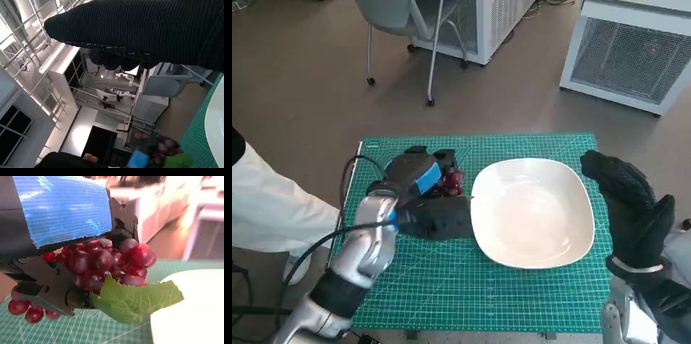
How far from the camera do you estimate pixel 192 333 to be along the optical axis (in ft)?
0.66

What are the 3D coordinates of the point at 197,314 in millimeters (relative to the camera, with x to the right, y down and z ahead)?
(144, 90, 226)

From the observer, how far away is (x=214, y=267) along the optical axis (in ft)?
1.13

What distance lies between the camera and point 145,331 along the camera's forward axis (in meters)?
0.21

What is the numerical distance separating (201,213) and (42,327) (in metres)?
1.18

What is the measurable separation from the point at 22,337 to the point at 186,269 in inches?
14.49

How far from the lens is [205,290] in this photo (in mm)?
245

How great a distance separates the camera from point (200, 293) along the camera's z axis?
245 millimetres

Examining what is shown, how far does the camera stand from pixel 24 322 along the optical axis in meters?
0.23

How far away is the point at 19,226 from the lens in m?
0.05

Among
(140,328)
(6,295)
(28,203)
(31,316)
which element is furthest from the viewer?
(6,295)

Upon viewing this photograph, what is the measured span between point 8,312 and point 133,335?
0.23 metres

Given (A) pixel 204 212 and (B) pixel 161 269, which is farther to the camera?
(A) pixel 204 212

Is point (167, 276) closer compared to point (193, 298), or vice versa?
point (193, 298)

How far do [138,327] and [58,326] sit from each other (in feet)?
0.43

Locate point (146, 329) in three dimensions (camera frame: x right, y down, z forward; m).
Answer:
(0.054, 0.108, 0.214)

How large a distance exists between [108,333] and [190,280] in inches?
6.75

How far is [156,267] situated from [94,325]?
21.3 centimetres

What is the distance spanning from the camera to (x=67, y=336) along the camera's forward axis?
210 millimetres

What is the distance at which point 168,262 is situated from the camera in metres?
0.38

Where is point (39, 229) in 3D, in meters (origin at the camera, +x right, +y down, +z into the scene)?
(-0.029, -0.013, 0.055)

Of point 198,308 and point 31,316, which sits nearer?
point 31,316

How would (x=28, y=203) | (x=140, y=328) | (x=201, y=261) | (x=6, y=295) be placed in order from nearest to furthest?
(x=28, y=203), (x=140, y=328), (x=6, y=295), (x=201, y=261)
